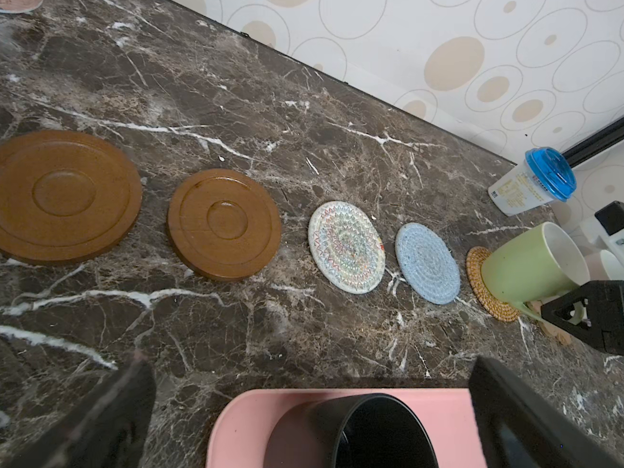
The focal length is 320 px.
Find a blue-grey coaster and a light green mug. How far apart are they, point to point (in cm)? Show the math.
Blue-grey coaster: pixel (427, 263), depth ≈ 42.7 cm
Light green mug: pixel (528, 263), depth ≈ 40.7 cm
Difference in the image plane ≈ 12.1 cm
Depth difference = 42.7 - 40.7 = 2.0 cm
Distance = √(difference in the image plane² + depth difference²) = √(12.1² + 2.0²) = 12.3 cm
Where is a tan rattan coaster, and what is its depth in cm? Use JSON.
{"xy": [480, 291], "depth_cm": 45.6}
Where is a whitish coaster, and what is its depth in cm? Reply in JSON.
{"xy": [346, 246], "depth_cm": 37.0}
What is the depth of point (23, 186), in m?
0.241
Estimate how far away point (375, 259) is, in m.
0.384
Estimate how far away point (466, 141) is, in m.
0.686
